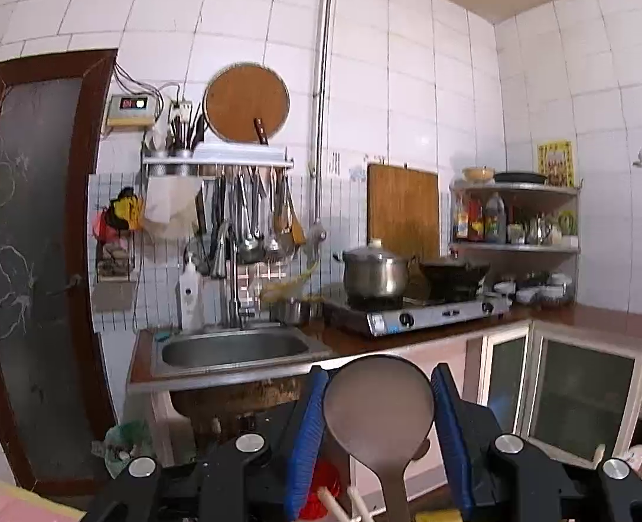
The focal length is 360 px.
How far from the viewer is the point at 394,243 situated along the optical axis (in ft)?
5.693

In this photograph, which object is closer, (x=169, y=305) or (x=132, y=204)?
(x=132, y=204)

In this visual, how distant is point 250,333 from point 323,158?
810 mm

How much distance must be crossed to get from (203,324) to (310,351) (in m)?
0.525

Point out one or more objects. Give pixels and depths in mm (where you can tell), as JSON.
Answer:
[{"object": "pot", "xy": [374, 271], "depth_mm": 1263}, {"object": "dark door", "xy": [32, 264]}, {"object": "sink", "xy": [237, 350], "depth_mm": 1074}]

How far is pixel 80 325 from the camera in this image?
3.909 feet

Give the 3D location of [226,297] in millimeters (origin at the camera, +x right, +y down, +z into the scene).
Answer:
(-376, 137, 1408)

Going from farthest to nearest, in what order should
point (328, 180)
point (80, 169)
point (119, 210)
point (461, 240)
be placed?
point (461, 240) → point (328, 180) → point (80, 169) → point (119, 210)

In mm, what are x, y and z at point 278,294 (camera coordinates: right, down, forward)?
(-173, 131, 1468)

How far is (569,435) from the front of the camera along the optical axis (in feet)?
3.850

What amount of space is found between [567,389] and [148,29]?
2.368 metres

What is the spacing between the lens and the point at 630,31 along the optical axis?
1.161 meters

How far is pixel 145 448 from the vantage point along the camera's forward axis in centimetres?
107.7

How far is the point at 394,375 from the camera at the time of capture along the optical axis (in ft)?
0.361

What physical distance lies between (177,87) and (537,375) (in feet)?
6.402

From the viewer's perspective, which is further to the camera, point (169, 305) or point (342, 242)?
point (342, 242)

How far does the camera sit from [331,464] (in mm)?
1150

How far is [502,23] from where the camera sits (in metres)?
2.003
